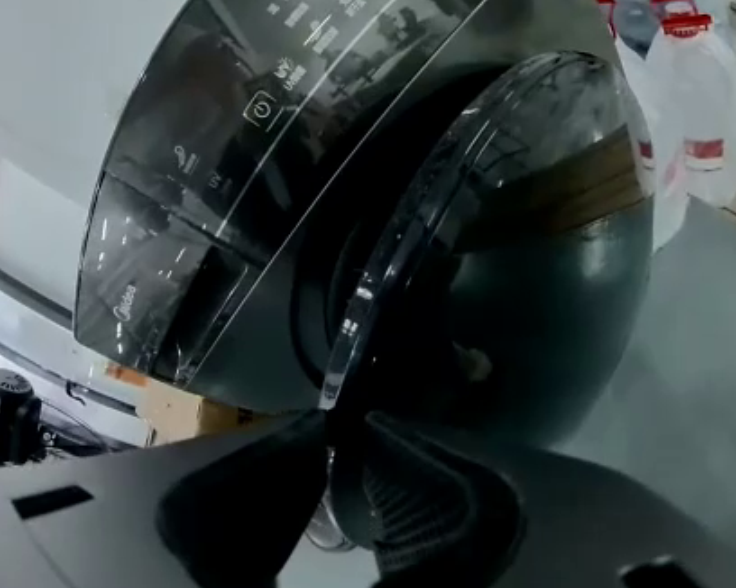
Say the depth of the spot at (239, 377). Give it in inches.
Looks like 10 inches.

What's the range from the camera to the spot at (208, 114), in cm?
Estimated at 12 centimetres.

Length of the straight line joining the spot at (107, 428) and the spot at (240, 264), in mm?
Approximately 2905 millimetres.

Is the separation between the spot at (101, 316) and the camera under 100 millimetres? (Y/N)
N

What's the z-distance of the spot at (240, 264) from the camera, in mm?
Roughly 183 millimetres from the viewpoint.

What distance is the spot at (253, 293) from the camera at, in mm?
Depth: 202 millimetres.

